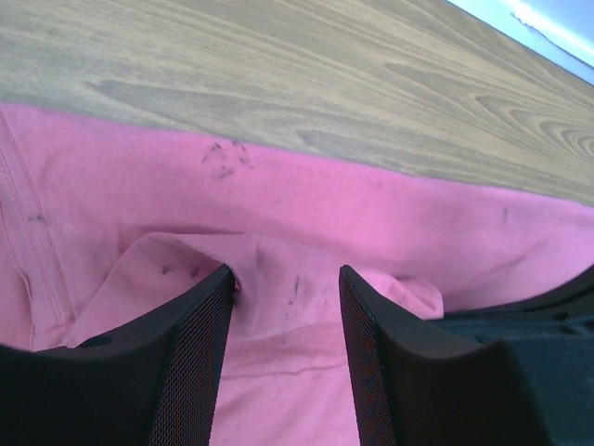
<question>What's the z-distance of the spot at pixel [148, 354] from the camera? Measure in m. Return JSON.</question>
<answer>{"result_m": 0.068}</answer>
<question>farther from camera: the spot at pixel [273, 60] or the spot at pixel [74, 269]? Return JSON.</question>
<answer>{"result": "spot at pixel [273, 60]"}</answer>
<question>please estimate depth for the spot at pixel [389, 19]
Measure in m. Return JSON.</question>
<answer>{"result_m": 0.272}</answer>
